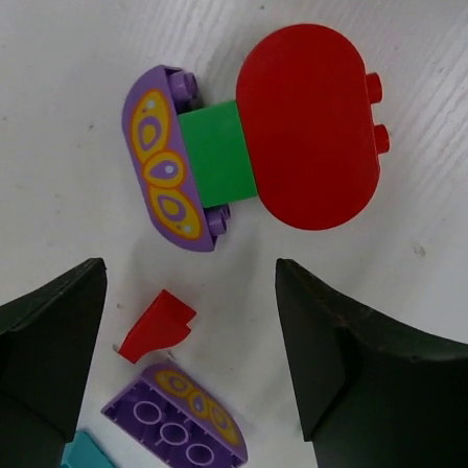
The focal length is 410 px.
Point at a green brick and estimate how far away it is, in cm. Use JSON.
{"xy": [213, 136], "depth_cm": 12.8}
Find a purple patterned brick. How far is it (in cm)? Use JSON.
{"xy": [164, 410], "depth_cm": 18.2}
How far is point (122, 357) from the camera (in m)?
0.201
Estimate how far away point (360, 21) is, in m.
0.139
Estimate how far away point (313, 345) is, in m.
0.097
